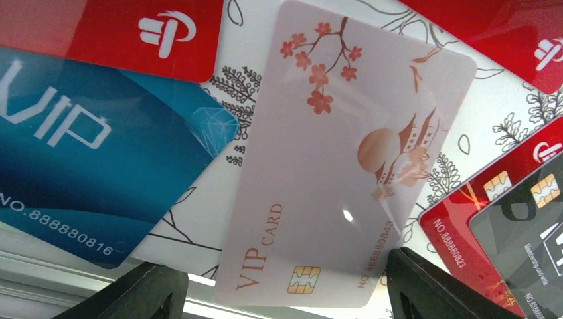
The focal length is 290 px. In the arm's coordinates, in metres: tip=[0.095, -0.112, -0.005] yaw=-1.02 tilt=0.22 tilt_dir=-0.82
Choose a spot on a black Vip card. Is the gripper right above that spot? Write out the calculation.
Black Vip card: pixel (516, 227)
Spot straight below the gripper: (288, 262)
Gap right in the image ≈ 0.081 m
Gap up in the image ≈ 0.006 m
Image right, in the arm's axes = (cos(yaw), sin(yaw)) = (cos(-1.02), sin(-1.02)) = (0.523, -0.852)
Image up, in the arm's axes = (-sin(yaw), cos(yaw)) = (0.852, 0.523)
Move = gap right × image right + gap up × image up = 0.081 × (0.523, -0.852) + 0.006 × (0.852, 0.523) = (0.047, -0.066) m
Target = tip + move = (0.095, -0.112) + (0.047, -0.066) = (0.142, -0.178) m
Length of the move = √(0.047² + (-0.066)²) = 0.081 m
Lined up (within 0.02 m)? 0.081 ≥ 0.02, so no
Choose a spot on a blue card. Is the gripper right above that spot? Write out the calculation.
Blue card: pixel (114, 134)
Spot straight below the gripper: (288, 262)
Gap right in the image ≈ -0.040 m
Gap up in the image ≈ 0.049 m
Image right, in the arm's axes = (cos(yaw), sin(yaw)) = (cos(-1.02), sin(-1.02)) = (0.523, -0.852)
Image up, in the arm's axes = (-sin(yaw), cos(yaw)) = (0.852, 0.523)
Move = gap right × image right + gap up × image up = -0.040 × (0.523, -0.852) + 0.049 × (0.852, 0.523) = (0.021, 0.060) m
Target = tip + move = (0.095, -0.112) + (0.021, 0.060) = (0.116, -0.052) m
Length of the move = √(0.021² + 0.060²) = 0.064 m
Lined up (within 0.02 m)? 0.064 ≥ 0.02, so no
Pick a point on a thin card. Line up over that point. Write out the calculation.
Thin card: pixel (364, 89)
Spot straight below the gripper: (288, 262)
Gap right in the image ≈ 0.018 m
Gap up in the image ≈ 0.057 m
Image right, in the arm's axes = (cos(yaw), sin(yaw)) = (cos(-1.02), sin(-1.02)) = (0.523, -0.852)
Image up, in the arm's axes = (-sin(yaw), cos(yaw)) = (0.852, 0.523)
Move = gap right × image right + gap up × image up = 0.018 × (0.523, -0.852) + 0.057 × (0.852, 0.523) = (0.058, 0.014) m
Target = tip + move = (0.095, -0.112) + (0.058, 0.014) = (0.153, -0.098) m
Length of the move = √(0.058² + 0.014²) = 0.060 m
Already lined up (within 0.02 m)? 0.060 ≥ 0.02, so no
